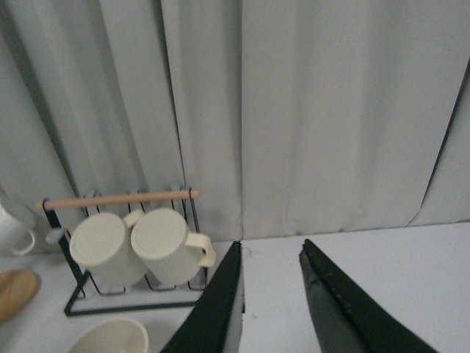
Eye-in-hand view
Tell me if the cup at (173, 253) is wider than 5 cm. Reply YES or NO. YES
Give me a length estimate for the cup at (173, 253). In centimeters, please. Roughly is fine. 11 cm
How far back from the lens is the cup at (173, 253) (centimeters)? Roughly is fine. 37 cm
